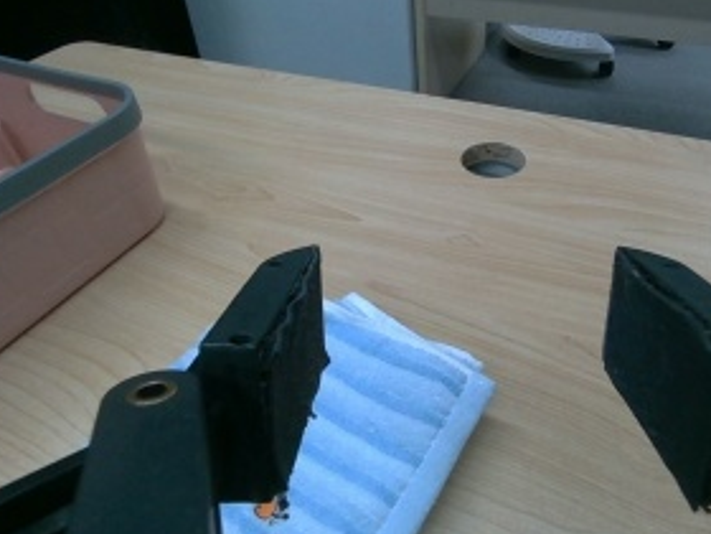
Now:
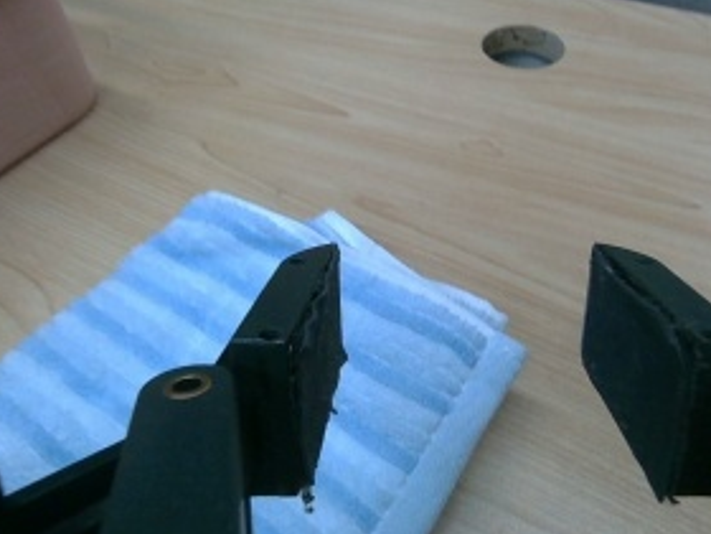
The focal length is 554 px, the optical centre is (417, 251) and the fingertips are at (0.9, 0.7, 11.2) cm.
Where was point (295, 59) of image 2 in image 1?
[316, 176]
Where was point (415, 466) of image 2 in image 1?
[421, 463]
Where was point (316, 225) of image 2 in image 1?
[341, 302]
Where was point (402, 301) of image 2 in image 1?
[407, 353]
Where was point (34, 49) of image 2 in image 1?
[128, 182]
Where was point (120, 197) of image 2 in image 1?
[189, 288]
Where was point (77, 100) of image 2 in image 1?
[152, 216]
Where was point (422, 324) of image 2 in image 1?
[422, 368]
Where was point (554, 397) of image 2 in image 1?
[523, 422]
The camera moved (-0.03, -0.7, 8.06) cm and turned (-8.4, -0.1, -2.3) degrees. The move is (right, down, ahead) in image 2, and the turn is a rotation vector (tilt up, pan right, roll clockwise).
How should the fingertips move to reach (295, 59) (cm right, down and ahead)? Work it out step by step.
Same point in image 1: (316, 176)
Lens distortion: small
Corrected for the turn = (316, 176) rotated by (8.4, 0.1, 2.3) degrees = (319, 87)
Parallax in y = 87 − 59 = 28 px
Pixels from centre = 87 − 251 = -164 px
Depth = (focal length × move down − pixels from centre × move ahead) / parallax = (554 × (-0.7) − (-164) × 8.06) / 28 = (-387.8 − (-1321.84)) / 28 = 934.04 / 28 = 33.4 cm
Right of the camera = (x − centre x) × depth / focal length = (295 − 417) × 33.4 / 554 = -7.4 cm
Down from the camera = (y − centre y) × depth / focal length = (59 − 251) × 33.4 / 554 = -11.6 cm
Offset = (right, down, depth) − fingertips = (-7.4, -11.6, 33.4) − (0.9, 0.7, 11.2) = (-8.3, -12.3, 22.2) cm
If I closed now, would that point be between the fingertips? no
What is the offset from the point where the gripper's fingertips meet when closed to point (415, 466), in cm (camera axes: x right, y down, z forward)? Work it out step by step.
Same point in image 1: (421, 463)
Lens distortion: small
Corrected for the turn = (421, 463) rotated by (8.4, 0.1, 2.3) degrees = (415, 374)
Parallax in y = 374 − 466 = -92 px
Pixels from centre = 374 − 251 = 123 px
Depth = (focal length × move down − pixels from centre × move ahead) / parallax = (554 × (-0.7) − 123 × 8.06) / (-92) = (-387.8 − 991.38) / (-92) = -1379.18 / (-92) = 15.0 cm
Right of the camera = (x − centre x) × depth / focal length = (415 − 417) × 15.0 / 554 = -0.1 cm
Down from the camera = (y − centre y) × depth / focal length = (466 − 251) × 15.0 / 554 = 5.8 cm
Offset = (right, down, depth) − fingertips = (-0.1, 5.8, 15.0) − (0.9, 0.7, 11.2) = (-1.0, 5.1, 3.8) cm
If I closed now, would that point be between the fingertips? no
